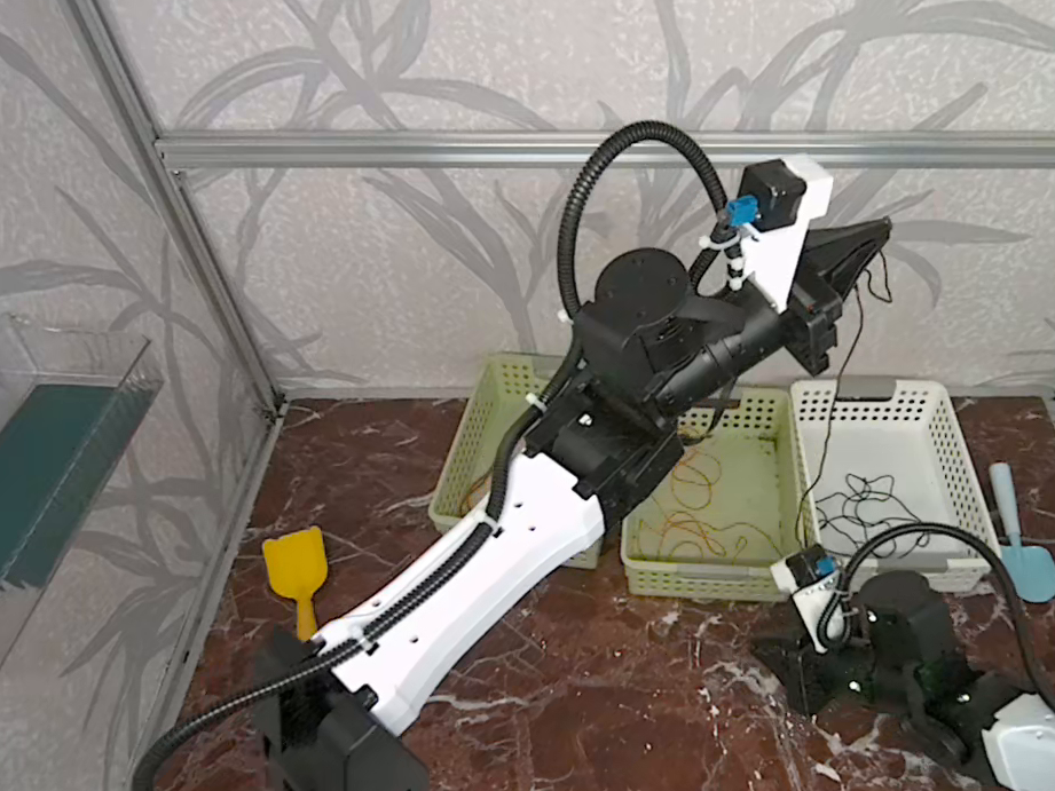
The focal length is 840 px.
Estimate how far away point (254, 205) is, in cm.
103.8
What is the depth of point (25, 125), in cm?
79.1
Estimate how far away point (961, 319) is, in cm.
119.7
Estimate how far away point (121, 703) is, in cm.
93.5
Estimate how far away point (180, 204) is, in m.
0.998
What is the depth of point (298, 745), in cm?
49.7
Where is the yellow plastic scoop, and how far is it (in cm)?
(298, 562), 104.3 cm
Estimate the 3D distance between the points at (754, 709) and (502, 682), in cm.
28.3
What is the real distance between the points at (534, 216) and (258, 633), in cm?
60.6
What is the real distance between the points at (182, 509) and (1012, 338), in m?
1.152
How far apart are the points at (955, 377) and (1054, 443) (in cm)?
17.2
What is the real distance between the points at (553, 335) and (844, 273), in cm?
66.9
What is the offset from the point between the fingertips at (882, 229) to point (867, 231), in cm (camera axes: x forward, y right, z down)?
-1.4, -1.4, 0.6
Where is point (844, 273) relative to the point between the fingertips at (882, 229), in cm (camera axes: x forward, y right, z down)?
0.6, -2.5, 2.9
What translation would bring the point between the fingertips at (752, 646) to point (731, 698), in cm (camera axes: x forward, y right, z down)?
7.3, -1.3, 7.4
